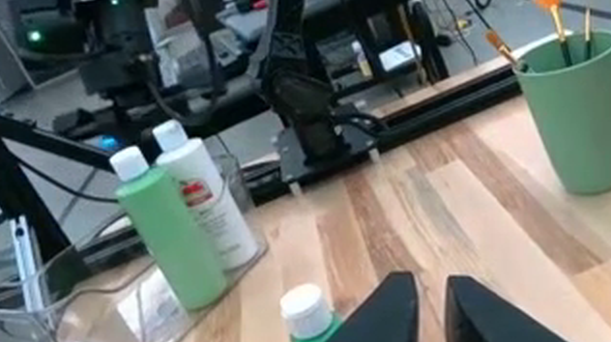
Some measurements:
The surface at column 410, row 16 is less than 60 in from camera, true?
No.
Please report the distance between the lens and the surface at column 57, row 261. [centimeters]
82.3 cm.
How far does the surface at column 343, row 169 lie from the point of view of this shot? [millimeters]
804 mm.
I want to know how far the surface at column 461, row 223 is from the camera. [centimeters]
57.4 cm.
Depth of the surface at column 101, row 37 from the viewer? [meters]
0.690 m.
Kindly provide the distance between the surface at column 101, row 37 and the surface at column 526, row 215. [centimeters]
47.0 cm.
